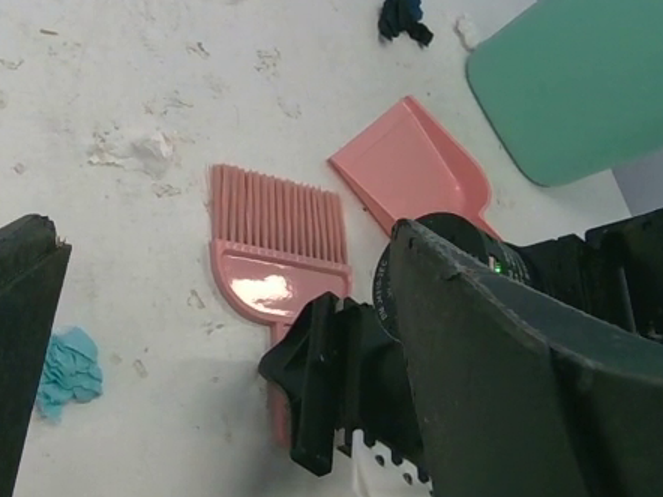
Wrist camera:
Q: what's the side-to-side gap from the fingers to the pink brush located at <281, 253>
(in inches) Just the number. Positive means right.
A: +1.2
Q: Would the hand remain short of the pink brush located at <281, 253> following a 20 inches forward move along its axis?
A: no
